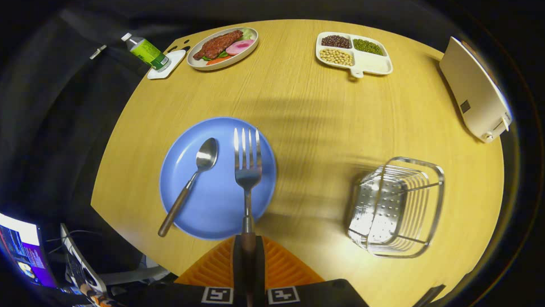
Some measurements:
What's the distance from my viewpoint to the blue plate at (x=201, y=205)? In inches, please. Answer in JSON. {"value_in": 10.4}
depth of pixel (x=267, y=121)
In inches, please. Answer in JSON. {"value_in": 12.0}
Which one is deeper in the image, the spoon at (x=189, y=181) or the green bottle at (x=145, y=51)? Answer in JSON. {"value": "green bottle"}
What is the distance between the camera and the wooden table at (x=314, y=115)? In inches, please. Answer in JSON. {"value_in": 11.3}
the depth at pixel (x=191, y=129)? In inches, please. Answer in JSON. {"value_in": 11.9}
Do you think pixel (x=285, y=264) or pixel (x=190, y=247) is closer to the camera? Answer in JSON. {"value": "pixel (x=285, y=264)"}
